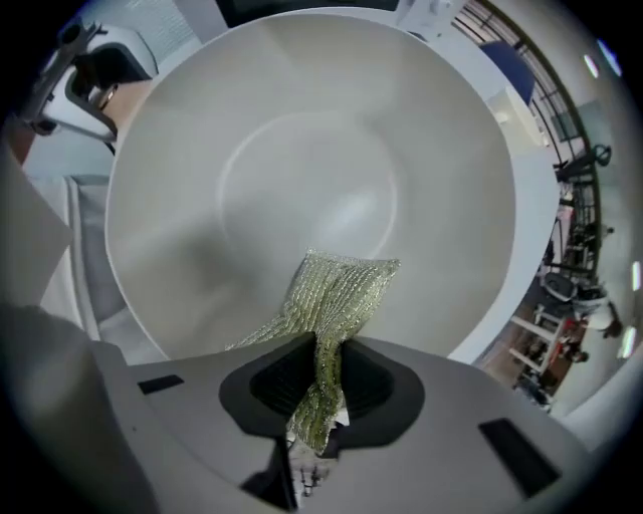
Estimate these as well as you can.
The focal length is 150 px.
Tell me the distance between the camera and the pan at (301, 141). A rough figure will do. 0.13 meters
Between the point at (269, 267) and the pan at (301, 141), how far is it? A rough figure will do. 0.14 meters
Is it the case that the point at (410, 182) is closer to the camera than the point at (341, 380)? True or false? false
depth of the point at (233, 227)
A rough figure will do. 0.14 meters
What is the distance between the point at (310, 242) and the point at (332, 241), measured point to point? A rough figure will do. 0.02 meters
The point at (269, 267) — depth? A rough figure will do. 0.15 meters
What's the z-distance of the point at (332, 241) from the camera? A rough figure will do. 0.15 meters
